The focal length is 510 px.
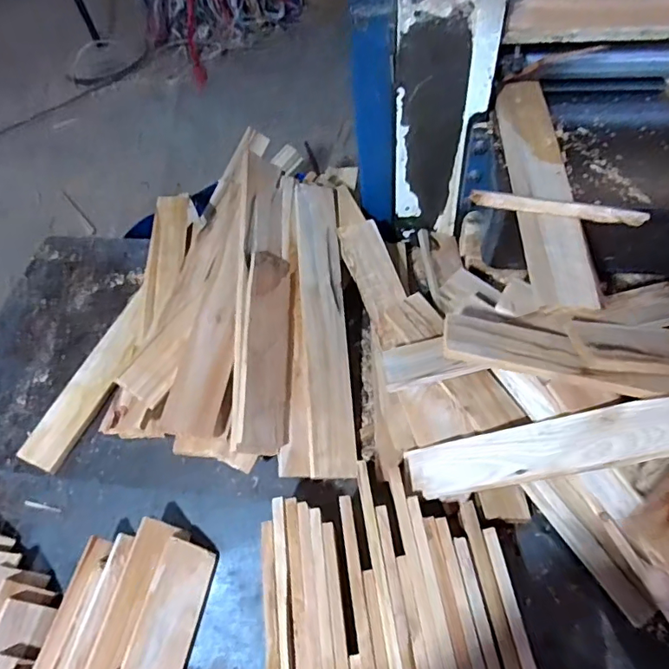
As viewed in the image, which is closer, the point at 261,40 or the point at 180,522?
the point at 180,522

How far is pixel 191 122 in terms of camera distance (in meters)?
2.29

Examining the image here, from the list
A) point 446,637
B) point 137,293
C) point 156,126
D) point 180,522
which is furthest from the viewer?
point 156,126

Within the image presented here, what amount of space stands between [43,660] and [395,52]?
33.63 inches

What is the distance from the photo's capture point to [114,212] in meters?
2.01

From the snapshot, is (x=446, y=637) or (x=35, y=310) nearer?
(x=446, y=637)

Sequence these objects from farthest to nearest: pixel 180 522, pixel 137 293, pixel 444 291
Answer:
pixel 137 293 > pixel 444 291 > pixel 180 522

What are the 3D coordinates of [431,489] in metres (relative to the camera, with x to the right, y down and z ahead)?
(0.124, 0.197, 0.648)

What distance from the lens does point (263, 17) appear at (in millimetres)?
2510

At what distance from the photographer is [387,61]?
26.75 inches

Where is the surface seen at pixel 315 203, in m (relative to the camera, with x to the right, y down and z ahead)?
(-0.031, -0.221, 0.856)

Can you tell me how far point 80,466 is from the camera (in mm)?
759

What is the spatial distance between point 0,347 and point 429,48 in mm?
843

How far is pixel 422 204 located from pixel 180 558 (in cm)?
65.0

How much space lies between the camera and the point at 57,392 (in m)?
0.84

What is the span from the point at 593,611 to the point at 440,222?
1.996ft

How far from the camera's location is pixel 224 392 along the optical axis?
2.263 ft

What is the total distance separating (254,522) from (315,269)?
15.15 inches

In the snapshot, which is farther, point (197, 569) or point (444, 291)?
point (444, 291)

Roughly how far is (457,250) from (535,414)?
1.163 feet

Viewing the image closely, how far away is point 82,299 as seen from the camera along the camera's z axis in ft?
3.11

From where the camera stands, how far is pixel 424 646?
54.3cm

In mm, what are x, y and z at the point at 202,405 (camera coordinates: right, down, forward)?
(-174, 94, 670)
